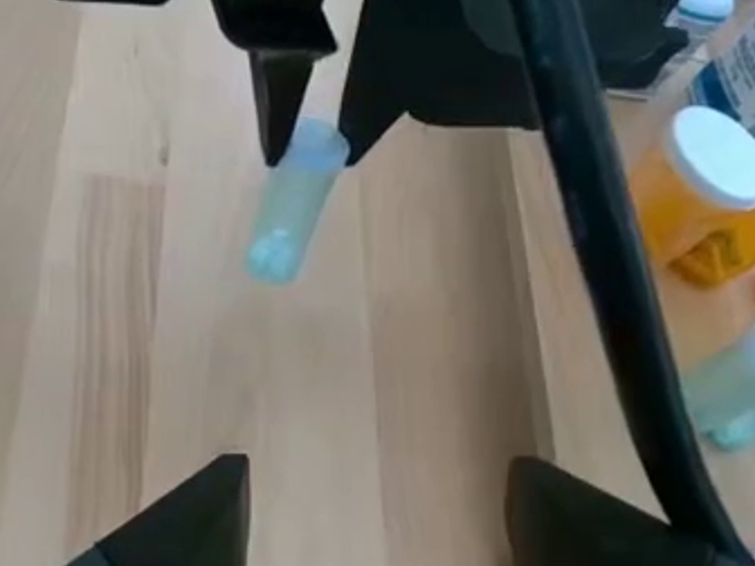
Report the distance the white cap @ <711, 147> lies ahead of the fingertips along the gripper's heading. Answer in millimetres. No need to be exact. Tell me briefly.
191 millimeters more.
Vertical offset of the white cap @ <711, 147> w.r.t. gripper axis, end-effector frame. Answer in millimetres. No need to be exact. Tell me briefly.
Nudge it 36 millimeters up.
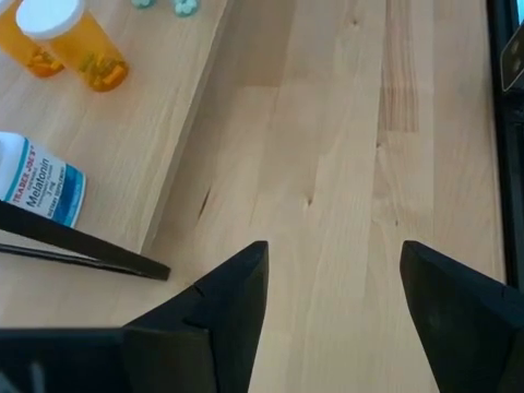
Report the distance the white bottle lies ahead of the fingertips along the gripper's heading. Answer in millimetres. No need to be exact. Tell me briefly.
94 millimeters more.
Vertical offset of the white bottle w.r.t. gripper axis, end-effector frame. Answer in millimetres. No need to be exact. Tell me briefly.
Nudge it 7 millimeters up.
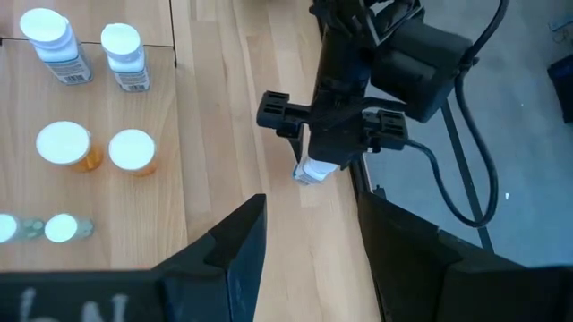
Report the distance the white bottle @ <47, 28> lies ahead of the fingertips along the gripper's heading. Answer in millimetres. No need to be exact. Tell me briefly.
226 millimeters more.
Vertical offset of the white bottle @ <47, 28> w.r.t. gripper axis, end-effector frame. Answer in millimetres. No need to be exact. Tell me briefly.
Nudge it 80 millimeters up.
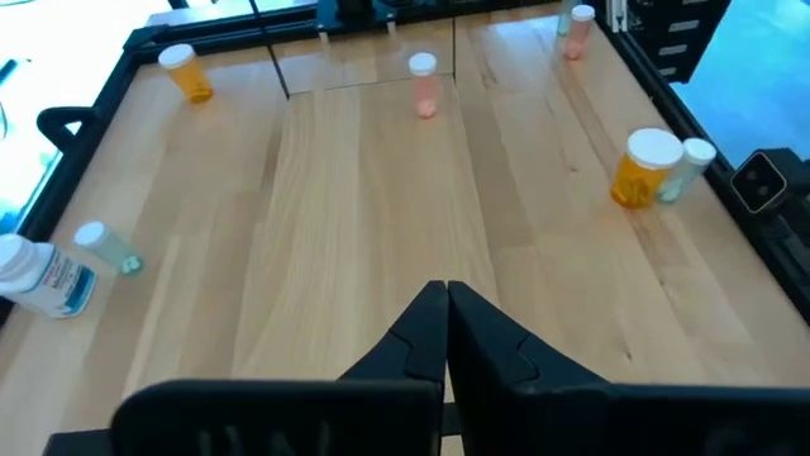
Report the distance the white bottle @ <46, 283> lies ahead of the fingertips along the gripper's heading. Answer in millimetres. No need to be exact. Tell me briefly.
227 millimeters more.
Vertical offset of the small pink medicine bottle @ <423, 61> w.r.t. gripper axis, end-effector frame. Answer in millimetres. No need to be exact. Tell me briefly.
Nudge it 76 millimeters up.
